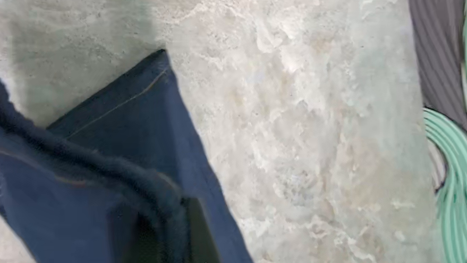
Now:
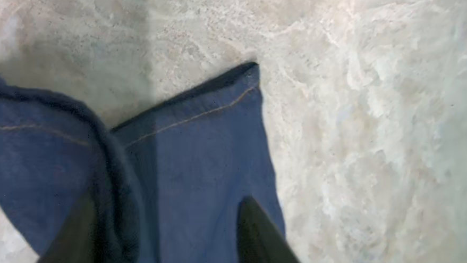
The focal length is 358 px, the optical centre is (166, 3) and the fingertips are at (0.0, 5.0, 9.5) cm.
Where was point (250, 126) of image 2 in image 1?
[169, 107]
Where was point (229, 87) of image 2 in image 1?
[139, 77]
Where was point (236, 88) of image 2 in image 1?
[147, 76]
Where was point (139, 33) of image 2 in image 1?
[42, 46]
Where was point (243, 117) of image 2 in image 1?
[160, 100]
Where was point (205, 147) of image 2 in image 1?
[127, 135]
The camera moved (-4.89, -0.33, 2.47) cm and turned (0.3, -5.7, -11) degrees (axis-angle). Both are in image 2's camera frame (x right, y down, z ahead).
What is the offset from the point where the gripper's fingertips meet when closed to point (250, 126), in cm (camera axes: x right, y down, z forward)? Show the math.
Match in image 1: (169, 107)
Lens distortion: small
Corrected for the turn = (169, 107) rotated by (-0.3, 5.7, 11) degrees = (184, 111)
Shift in x = 184 - 250 = -66 px
Pixels from centre = 184 - 166 = 18 px
Depth = (focal length · move right - pixels from centre · move ahead) / shift = (358 · (-4.89) - 18 · 2.47) / (-66) = (-1750.62 - 44.46) / (-66) = -1795.08 / (-66) = 27.2 cm
Right of the camera ≈ 6.3 cm
Down from the camera ≈ 8.7 cm
Offset = (right, down, depth) - fingertips = (6.3, 8.7, 27.2) - (0.0, 5.0, 9.5) = (6.3, 3.7, 17.7) cm
Would closing now pinch that exact spot? no
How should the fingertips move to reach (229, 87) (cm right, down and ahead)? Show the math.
Match in image 1: (139, 77)
Lens distortion: small
Corrected for the turn = (139, 77) rotated by (-0.3, 5.7, 11) degrees = (161, 76)
Shift in x = 161 - 229 = -68 px
Pixels from centre = 161 - 166 = -5 px
Depth = (focal length · move right - pixels from centre · move ahead) / shift = (358 · (-4.89) - (-5) · 2.47) / (-68) = (-1750.62 - (-12.35)) / (-68) = -1738.27 / (-68) = 25.6 cm
Right of the camera ≈ 4.5 cm
Down from the camera ≈ 5.6 cm
Offset = (right, down, depth) - fingertips = (4.5, 5.6, 25.6) - (0.0, 5.0, 9.5) = (4.5, 0.6, 16.1) cm
Would closing now pinch that exact spot? no
